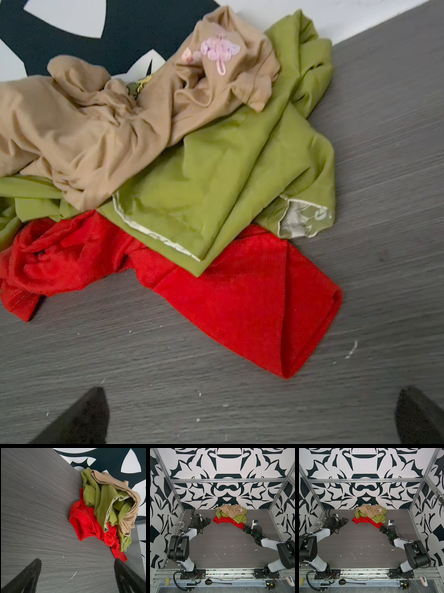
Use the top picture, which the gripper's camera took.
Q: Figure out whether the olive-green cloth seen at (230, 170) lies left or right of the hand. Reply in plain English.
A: Pretty sure it's left.
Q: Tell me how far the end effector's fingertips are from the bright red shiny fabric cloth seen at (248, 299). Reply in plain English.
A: About 11.7 cm straight-line.
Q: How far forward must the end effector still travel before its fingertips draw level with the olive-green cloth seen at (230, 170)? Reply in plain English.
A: 16.0 cm ahead.
